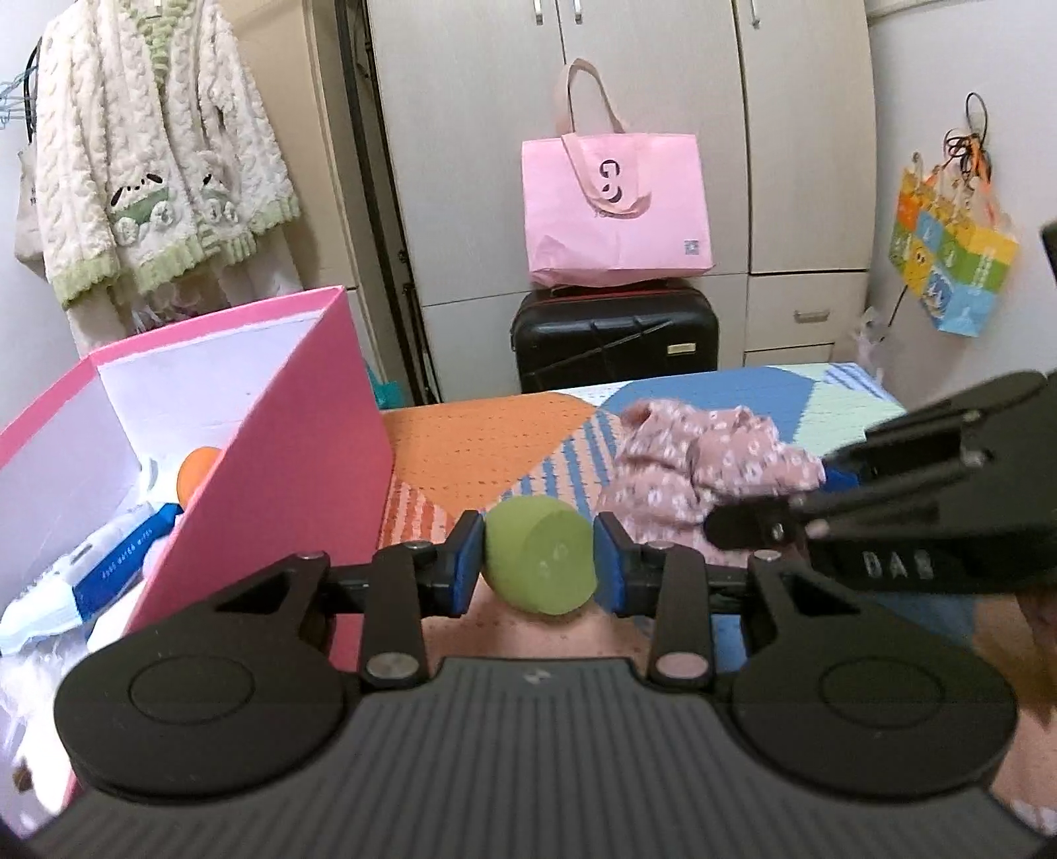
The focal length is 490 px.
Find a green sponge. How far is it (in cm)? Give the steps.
Pixel: (537, 541)
Opposite edges: (540, 495), (540, 612)
Size in pixels = 612 − 495 = 117 px
Real size ≈ 3.7 cm
Distance from the camera = focal length × real size ÷ size in pixels = 490 × 3.7 ÷ 117 = 15.5 cm
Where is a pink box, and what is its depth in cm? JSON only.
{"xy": [269, 383], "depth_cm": 14.2}
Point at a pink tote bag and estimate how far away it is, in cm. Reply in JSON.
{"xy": [614, 207], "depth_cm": 78.2}
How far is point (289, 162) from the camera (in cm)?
91.3
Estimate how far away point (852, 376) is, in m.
0.32
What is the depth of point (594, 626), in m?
0.18
